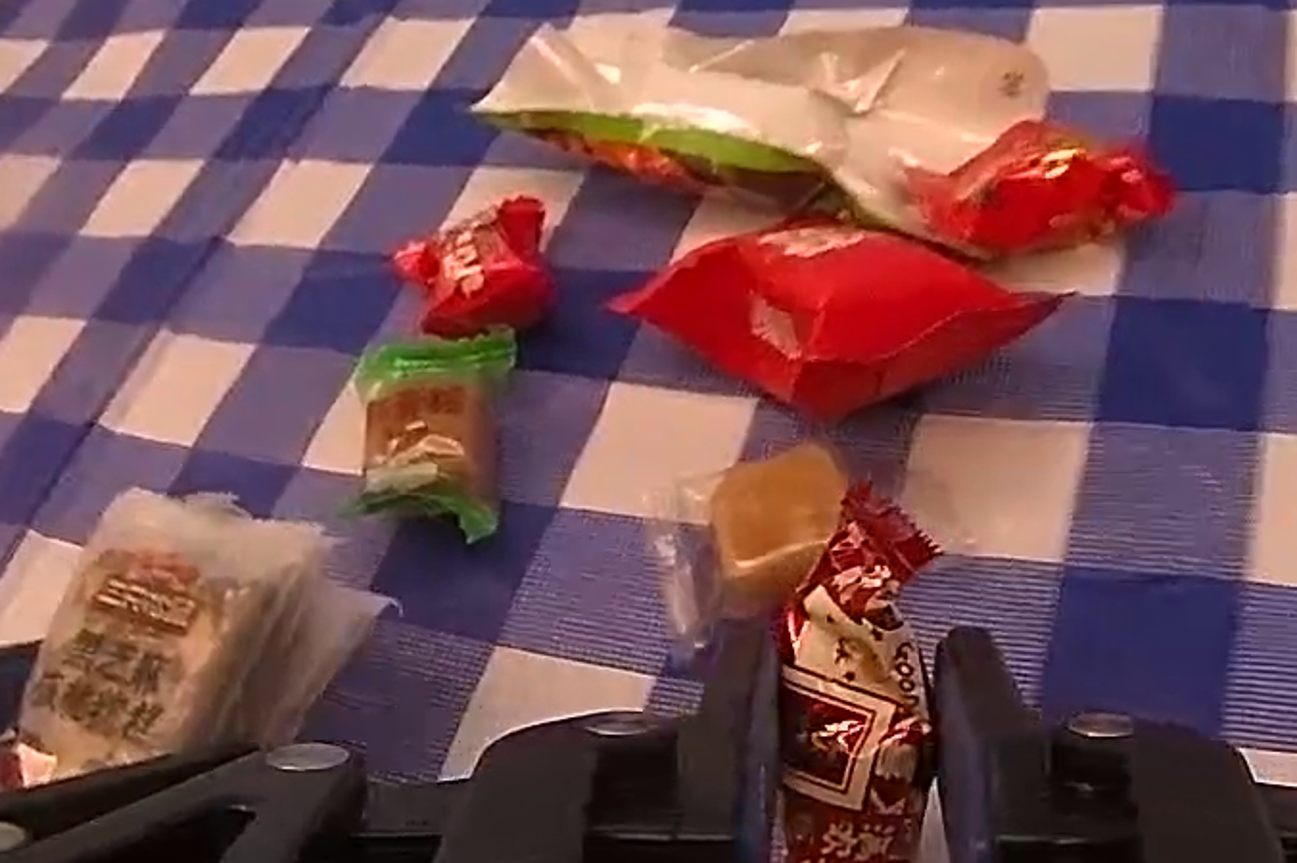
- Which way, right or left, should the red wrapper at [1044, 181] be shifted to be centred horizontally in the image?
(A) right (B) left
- (B) left
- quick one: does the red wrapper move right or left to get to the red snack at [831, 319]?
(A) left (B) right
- (A) left
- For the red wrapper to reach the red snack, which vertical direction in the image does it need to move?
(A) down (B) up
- (A) down
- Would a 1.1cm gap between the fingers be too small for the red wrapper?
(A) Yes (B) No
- (A) Yes
